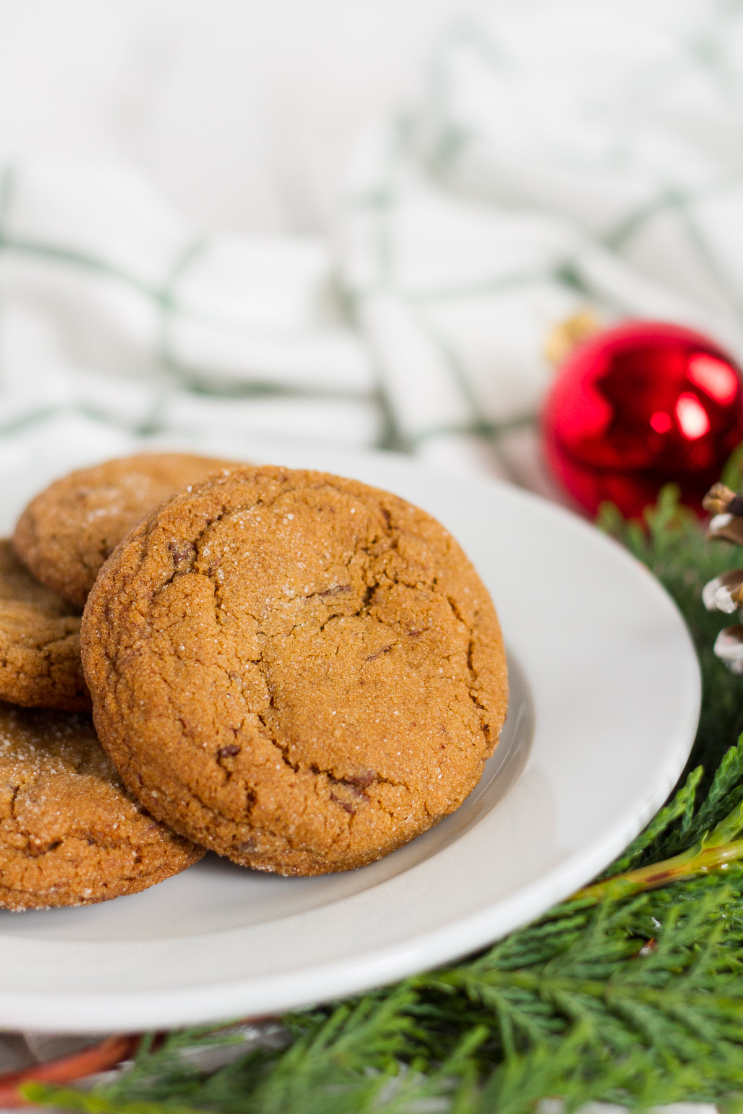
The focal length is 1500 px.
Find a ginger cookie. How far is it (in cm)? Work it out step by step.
Location: (295, 668)
Endpoints: (98, 584), (489, 751)
Size in pixels = √((489 − 98)² + (751 − 584)²) = 425 px
Actual size ≈ 7.7 cm
Distance = focal length × actual size ÷ size in pixels = 1500 × 7.7 ÷ 425 = 27.2 cm
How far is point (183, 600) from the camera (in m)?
0.27
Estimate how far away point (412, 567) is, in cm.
29.4
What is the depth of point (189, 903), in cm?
26.4
